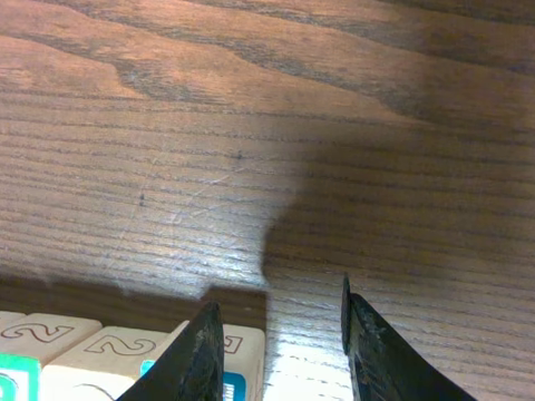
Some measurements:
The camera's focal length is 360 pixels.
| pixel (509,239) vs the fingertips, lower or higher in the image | higher |
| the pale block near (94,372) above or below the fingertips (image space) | below |
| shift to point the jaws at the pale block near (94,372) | left: 5 centimetres and down: 2 centimetres |
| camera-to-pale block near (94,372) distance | 10 centimetres |
